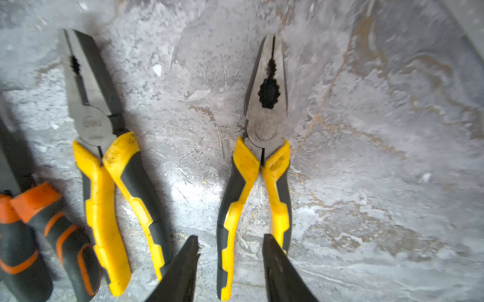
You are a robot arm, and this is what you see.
Q: In the eye-in-hand camera, how far vertically is the yellow-handled pliers located at column 104, row 147 from the gripper's approach line (mm)? Use signs: + is down.
A: -43
Q: how far forward along the tool axis is the yellow-handled pliers located at column 104, row 147 relative to the finger tips
Answer in mm.
A: 28
Q: What lateral offset do the fingertips have to make up to be aligned with the yellow-handled pliers located at column 104, row 147 (mm)? Positive means left.
A: +77
